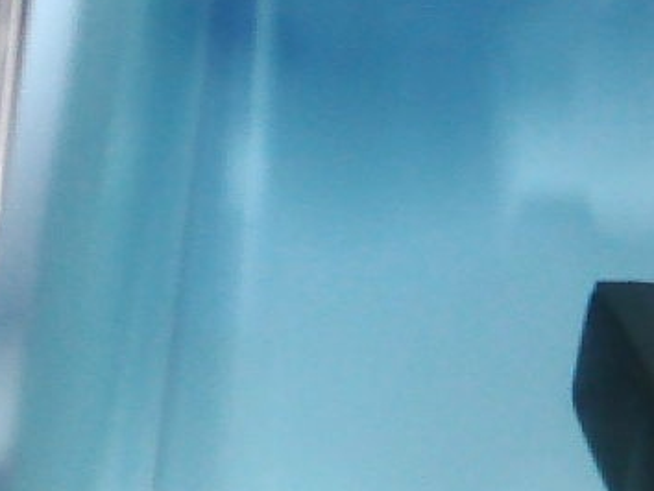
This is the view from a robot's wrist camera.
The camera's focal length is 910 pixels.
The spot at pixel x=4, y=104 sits 0.217 meters from the camera.
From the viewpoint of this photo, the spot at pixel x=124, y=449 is 0.198 meters away.
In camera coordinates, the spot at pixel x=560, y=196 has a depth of 0.197 meters.
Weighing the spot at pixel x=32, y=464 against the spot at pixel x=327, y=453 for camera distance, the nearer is the spot at pixel x=32, y=464.
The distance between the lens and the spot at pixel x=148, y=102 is 0.194 meters.
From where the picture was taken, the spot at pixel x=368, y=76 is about 0.197 meters away.
